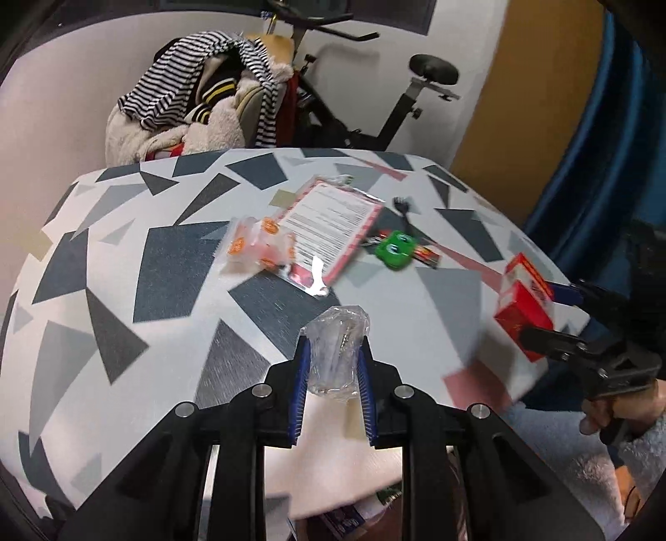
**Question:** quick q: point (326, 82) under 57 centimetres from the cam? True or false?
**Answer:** false

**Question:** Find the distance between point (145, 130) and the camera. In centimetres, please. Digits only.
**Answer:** 55.4

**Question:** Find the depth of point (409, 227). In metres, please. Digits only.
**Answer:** 0.361

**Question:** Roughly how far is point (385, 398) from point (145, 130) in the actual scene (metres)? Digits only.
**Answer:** 0.925

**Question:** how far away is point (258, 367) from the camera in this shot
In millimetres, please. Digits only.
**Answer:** 191

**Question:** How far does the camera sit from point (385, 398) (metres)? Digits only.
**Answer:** 0.076

